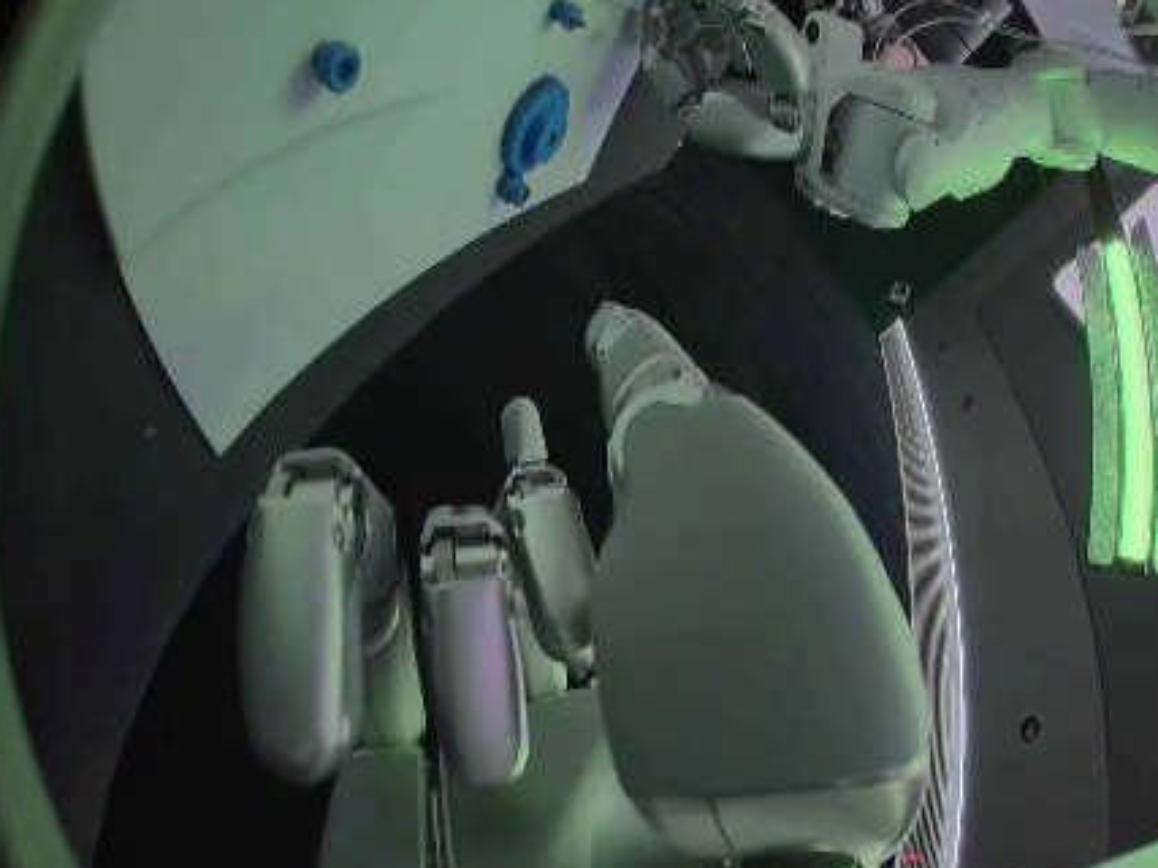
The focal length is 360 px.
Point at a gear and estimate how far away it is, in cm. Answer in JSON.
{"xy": [538, 123], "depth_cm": 20.0}
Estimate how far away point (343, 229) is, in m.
0.131
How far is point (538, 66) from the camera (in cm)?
17.1
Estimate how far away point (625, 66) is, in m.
0.252
